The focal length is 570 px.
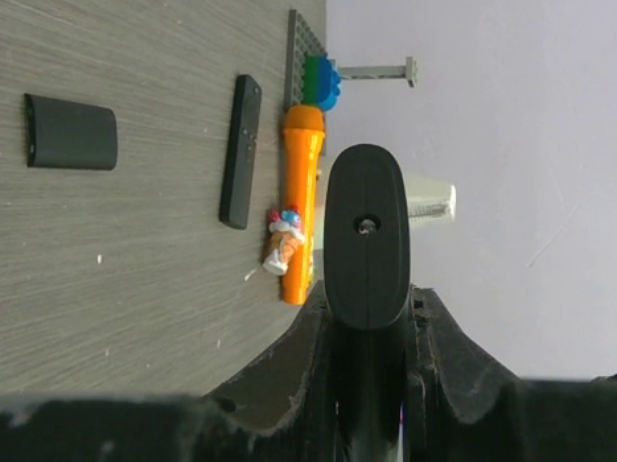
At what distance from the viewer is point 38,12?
0.34m

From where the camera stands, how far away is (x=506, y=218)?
83.1cm

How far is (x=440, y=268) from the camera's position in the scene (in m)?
0.86

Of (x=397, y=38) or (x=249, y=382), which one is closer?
(x=249, y=382)

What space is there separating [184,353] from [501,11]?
670mm

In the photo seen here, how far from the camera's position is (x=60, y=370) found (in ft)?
1.17

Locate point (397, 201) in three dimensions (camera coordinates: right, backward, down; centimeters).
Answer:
(1.6, -9.9, -0.5)

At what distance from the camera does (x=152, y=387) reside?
44.5 centimetres

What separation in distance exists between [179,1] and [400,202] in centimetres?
42.8

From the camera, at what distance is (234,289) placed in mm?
577

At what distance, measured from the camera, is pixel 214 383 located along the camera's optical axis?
537mm

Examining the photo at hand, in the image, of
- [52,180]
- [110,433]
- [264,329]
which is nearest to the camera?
[110,433]

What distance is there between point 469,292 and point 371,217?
0.80 meters

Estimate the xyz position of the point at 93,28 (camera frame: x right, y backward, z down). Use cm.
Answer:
(-13.3, -37.7, -12.8)

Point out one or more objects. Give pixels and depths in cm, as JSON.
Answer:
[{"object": "long orange stick", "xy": [300, 201], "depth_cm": 67.7}]

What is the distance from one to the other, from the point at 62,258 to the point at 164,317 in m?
0.12

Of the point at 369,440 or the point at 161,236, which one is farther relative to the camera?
the point at 161,236

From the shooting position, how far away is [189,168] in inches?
19.35
